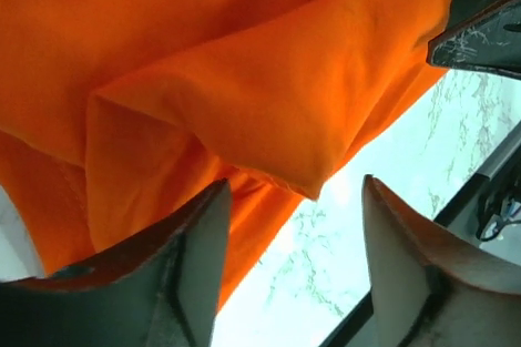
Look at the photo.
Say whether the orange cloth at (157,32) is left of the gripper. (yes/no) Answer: Yes.
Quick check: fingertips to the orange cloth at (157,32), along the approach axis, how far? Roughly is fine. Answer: 4 centimetres.
